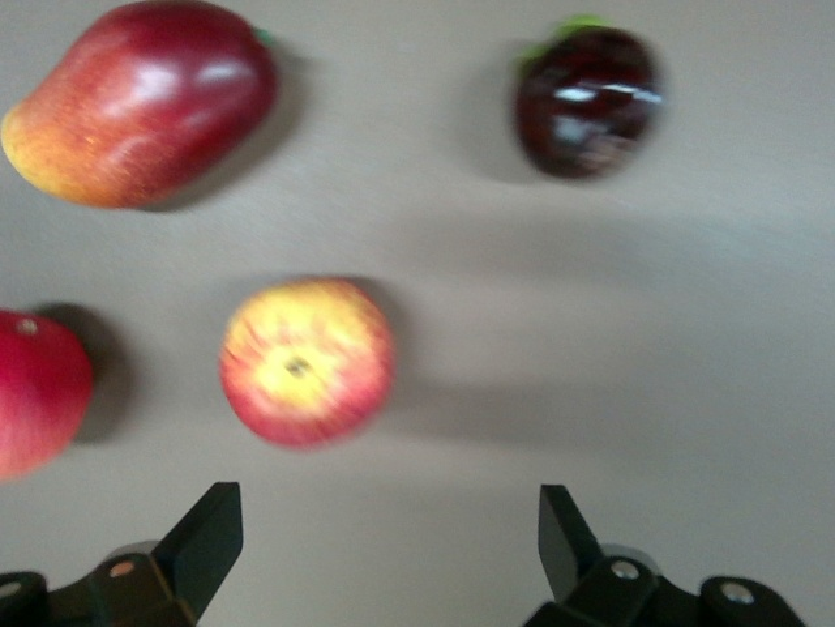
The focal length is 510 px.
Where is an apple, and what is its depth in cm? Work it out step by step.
Position in the image: (309, 362)
Edge pixels: (221, 377), (393, 348)
Size in the image = √((393 − 221)² + (377 − 348)²) = 174 px
Real size ≈ 7.2 cm
Depth = focal length × real size / size in the image = 510 × 7.2 / 174 = 21.1 cm
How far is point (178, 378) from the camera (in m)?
0.27
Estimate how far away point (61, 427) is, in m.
0.23
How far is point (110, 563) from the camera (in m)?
0.10
